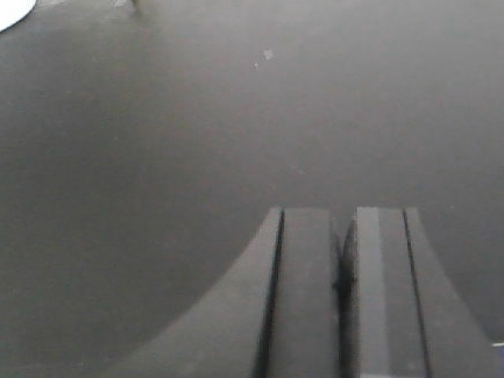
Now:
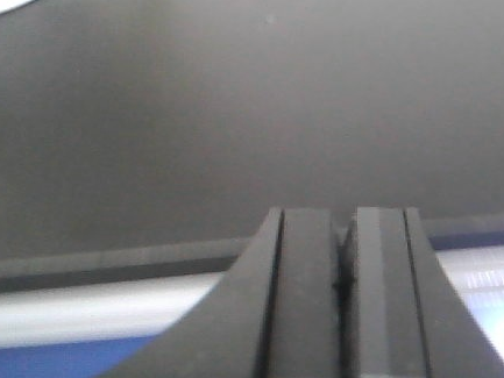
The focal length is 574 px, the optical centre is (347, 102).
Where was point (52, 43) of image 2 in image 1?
[24, 81]
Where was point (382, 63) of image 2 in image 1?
[398, 109]
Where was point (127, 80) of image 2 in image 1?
[106, 129]
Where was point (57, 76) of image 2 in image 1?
[27, 123]
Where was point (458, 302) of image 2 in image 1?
on the gripper
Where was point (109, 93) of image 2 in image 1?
[85, 146]
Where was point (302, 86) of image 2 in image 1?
[307, 138]
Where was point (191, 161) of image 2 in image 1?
[177, 238]
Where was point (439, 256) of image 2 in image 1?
out of view
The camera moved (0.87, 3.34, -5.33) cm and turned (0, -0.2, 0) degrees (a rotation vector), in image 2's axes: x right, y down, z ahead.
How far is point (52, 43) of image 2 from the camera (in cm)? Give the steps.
In image 1: (24, 81)
Lens distortion: small
Corrected for the turn = (24, 81) rotated by (0, 0.2, 0) degrees = (27, 81)
Disparity in y = 81 - 43 = 38 px
Pixels from centre = 81 - 102 = -21 px
Depth = (focal length * move down - pixels from centre * move ahead) / disparity = (574 * 3.34 - (-21) * (-5.33)) / 38 = (1917.16 - 111.93) / 38 = 1805.23 / 38 = 47.5 cm
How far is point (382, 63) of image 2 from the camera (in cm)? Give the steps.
In image 1: (398, 109)
Lens distortion: small
Corrected for the turn = (398, 109) rotated by (0, 0.2, 0) degrees = (400, 109)
Disparity in y = 109 - 63 = 46 px
Pixels from centre = 109 - 102 = 7 px
Depth = (focal length * move down - pixels from centre * move ahead) / disparity = (574 * 3.34 - 7 * (-5.33)) / 46 = (1917.16 - (-37.31)) / 46 = 1954.47 / 46 = 42.5 cm
